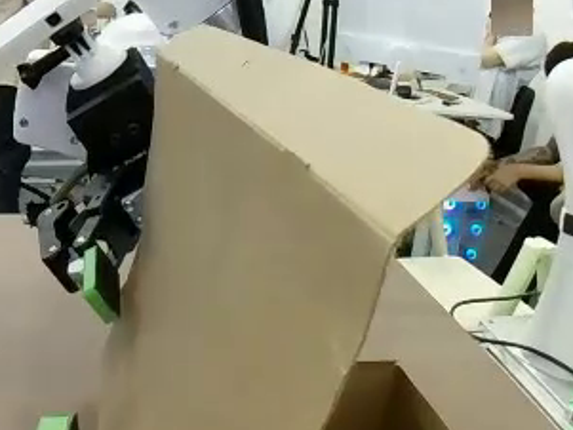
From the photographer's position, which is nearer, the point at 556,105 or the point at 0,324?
the point at 0,324

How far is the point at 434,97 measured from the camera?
258.5 centimetres

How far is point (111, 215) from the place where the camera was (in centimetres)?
36.9

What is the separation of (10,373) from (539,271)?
81.9cm

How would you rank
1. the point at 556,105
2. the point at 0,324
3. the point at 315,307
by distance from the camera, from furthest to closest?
the point at 556,105, the point at 0,324, the point at 315,307

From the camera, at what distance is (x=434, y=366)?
0.59 m

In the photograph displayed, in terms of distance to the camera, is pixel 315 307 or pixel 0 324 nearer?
pixel 315 307

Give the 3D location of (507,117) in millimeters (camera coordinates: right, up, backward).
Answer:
(892, 394, -2676)

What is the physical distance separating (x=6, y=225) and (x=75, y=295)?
0.694 feet

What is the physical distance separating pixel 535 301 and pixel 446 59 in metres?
1.62

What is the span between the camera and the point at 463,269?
52.83 inches

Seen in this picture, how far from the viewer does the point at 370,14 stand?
102.91 inches

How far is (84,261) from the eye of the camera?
340 millimetres

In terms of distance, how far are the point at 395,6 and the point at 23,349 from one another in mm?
2299

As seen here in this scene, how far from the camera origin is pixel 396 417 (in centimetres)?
41.2

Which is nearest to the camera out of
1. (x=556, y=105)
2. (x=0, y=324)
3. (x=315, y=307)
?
(x=315, y=307)

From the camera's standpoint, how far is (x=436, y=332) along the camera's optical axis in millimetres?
653

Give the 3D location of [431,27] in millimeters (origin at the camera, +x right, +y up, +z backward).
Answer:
(549, 692, -2482)

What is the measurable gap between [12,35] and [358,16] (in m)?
2.42

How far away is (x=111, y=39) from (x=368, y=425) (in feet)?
0.97

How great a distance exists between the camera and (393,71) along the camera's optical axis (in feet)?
8.58

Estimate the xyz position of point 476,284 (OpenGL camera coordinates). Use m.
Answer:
(0.358, -0.125, -1.259)
